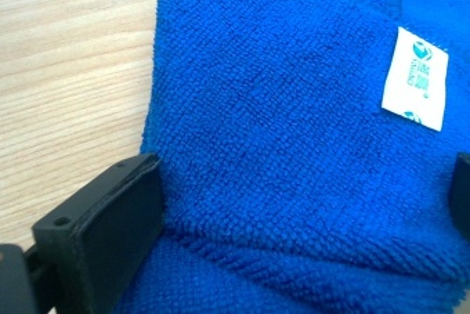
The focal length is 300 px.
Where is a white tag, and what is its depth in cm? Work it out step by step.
Location: (414, 98)
Opposite edges: (389, 72), (444, 85)
Apparent size = sqrt((444 - 389)**2 + (85 - 72)**2) = 57 px
Real size ~ 2.2 cm
Distance from the camera = focal length * real size / apparent size = 300 * 2.2 / 57 = 11.6 cm
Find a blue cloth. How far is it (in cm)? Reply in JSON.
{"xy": [306, 176], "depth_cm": 9.4}
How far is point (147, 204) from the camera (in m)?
0.080
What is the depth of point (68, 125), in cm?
12.4
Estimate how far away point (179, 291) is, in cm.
7.7
